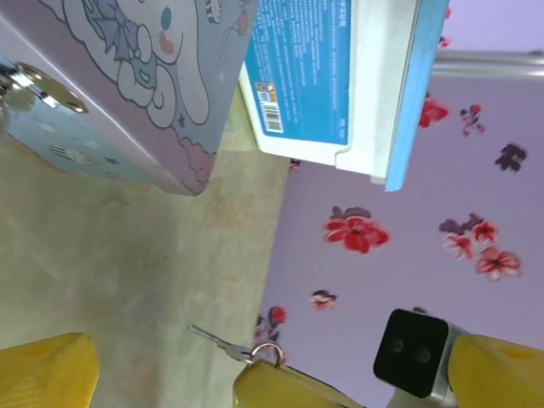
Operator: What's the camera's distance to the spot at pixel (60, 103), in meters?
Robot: About 0.110 meters.
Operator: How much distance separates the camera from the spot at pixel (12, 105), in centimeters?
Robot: 11.3 centimeters or so.
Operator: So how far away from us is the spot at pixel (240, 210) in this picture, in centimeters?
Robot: 46.1 centimeters from the camera.
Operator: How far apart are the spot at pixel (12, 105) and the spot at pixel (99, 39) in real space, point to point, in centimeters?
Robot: Somewhere around 3.6 centimeters.
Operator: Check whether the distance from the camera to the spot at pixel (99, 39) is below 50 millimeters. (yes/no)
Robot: No.
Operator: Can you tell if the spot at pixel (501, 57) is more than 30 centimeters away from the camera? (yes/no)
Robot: Yes.
